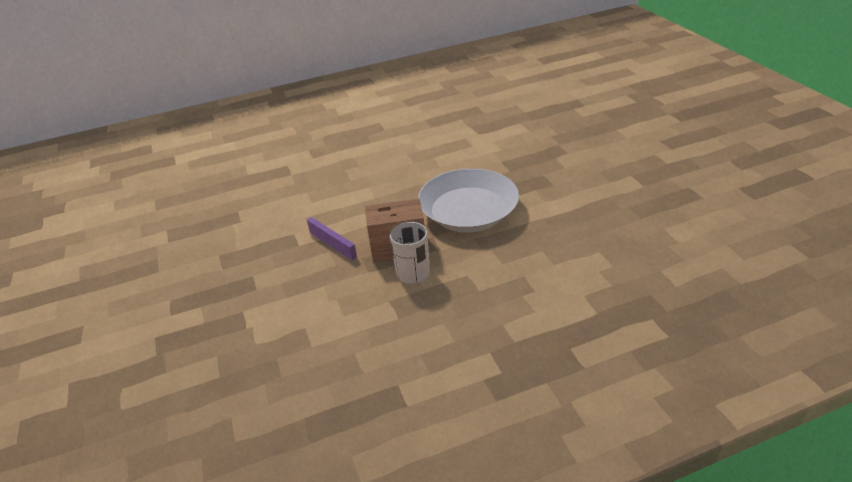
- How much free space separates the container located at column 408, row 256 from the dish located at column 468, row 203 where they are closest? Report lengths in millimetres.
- 57 millimetres
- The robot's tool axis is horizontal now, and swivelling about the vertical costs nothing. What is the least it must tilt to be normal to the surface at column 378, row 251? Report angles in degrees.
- 0°
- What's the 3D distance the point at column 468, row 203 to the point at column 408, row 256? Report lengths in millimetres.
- 194 millimetres
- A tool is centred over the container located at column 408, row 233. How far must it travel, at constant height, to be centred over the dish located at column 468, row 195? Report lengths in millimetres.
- 156 millimetres
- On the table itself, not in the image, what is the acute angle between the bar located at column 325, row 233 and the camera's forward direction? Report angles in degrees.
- 41°
